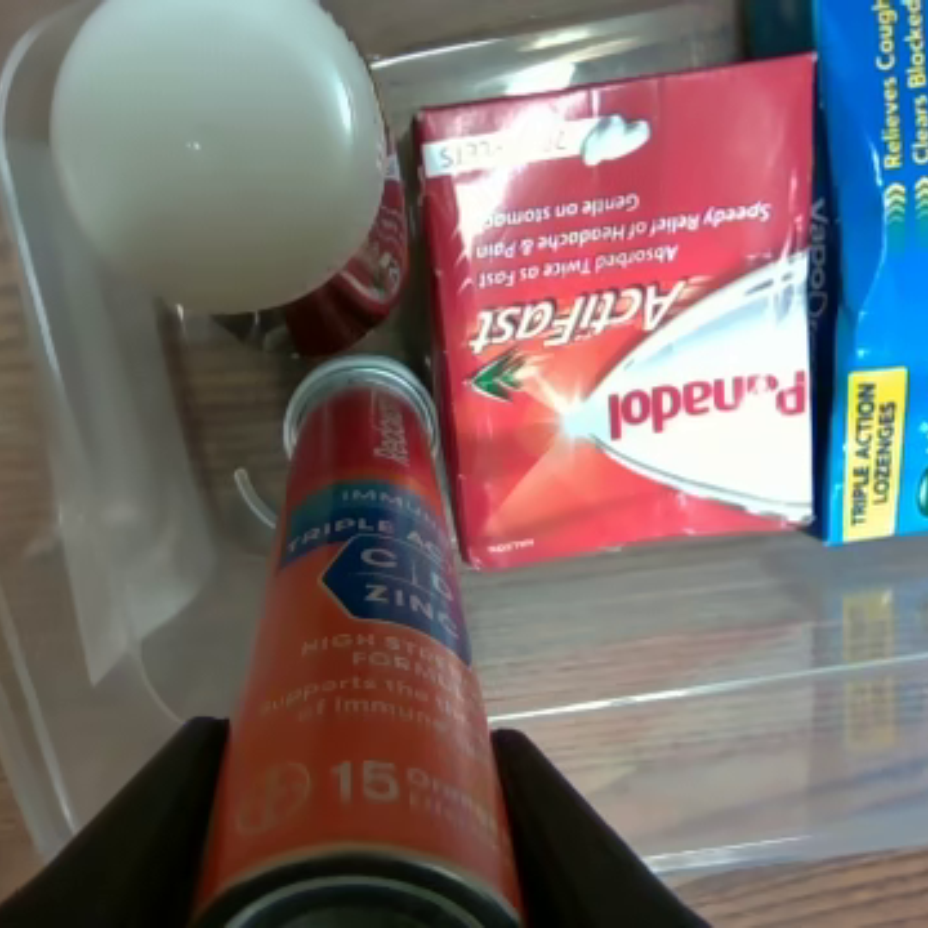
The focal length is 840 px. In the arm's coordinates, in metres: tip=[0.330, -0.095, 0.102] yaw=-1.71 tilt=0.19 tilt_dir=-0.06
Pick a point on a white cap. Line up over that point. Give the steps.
White cap: at (220, 137)
Spot straight below the gripper: (355, 485)
Gap right in the image: about -0.011 m
Gap up in the image: about 0.066 m
Image right, in the arm's axes = (cos(yaw), sin(yaw)) = (cos(-1.71), sin(-1.71)) = (-0.139, -0.990)
Image up, in the arm's axes = (-sin(yaw), cos(yaw)) = (0.990, -0.139)
Move = gap right * image right + gap up * image up = -0.011 * (-0.139, -0.990) + 0.066 * (0.990, -0.139) = (0.067, 0.002) m
New position = tip + move = (0.330, -0.095) + (0.067, 0.002) = (0.397, -0.093) m
Length of the move = sqrt(0.067^2 + 0.002^2) = 0.067 m
Lined up before the move (within 0.02 m)? 0.067 >= 0.02, so no
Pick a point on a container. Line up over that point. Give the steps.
Container: at (797, 699)
Spot straight below the gripper: (355, 485)
Gap right in the image: about 0.116 m
Gap up in the image: about -0.057 m
Image right, in the arm's axes = (cos(yaw), sin(yaw)) = (cos(-1.71), sin(-1.71)) = (-0.139, -0.990)
Image up, in the arm's axes = (-sin(yaw), cos(yaw)) = (0.990, -0.139)
Move = gap right * image right + gap up * image up = 0.116 * (-0.139, -0.990) + (-0.057) * (0.990, -0.139) = (-0.073, -0.107) m
New position = tip + move = (0.330, -0.095) + (-0.073, -0.107) = (0.257, -0.202) m
Length of the move = sqrt((-0.073)^2 + (-0.107)^2) = 0.130 m
Lined up before the move (within 0.02 m)? 0.130 >= 0.02, so no
